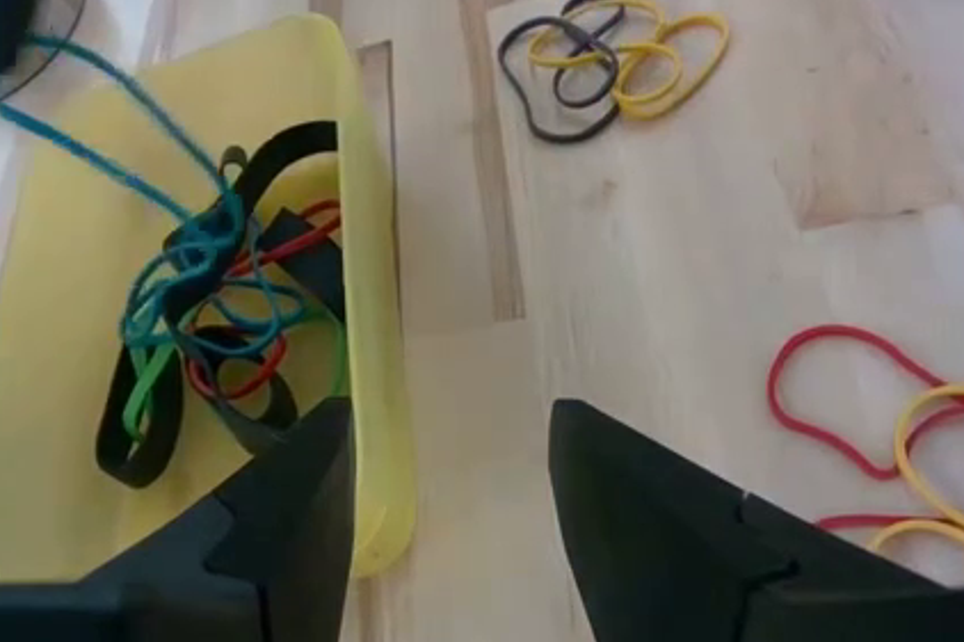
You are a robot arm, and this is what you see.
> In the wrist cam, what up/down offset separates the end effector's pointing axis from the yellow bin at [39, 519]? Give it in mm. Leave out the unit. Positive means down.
+88
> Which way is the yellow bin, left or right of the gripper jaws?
left
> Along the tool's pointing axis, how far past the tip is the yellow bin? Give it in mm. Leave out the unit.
97
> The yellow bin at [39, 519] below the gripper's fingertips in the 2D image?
yes
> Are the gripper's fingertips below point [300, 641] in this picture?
no
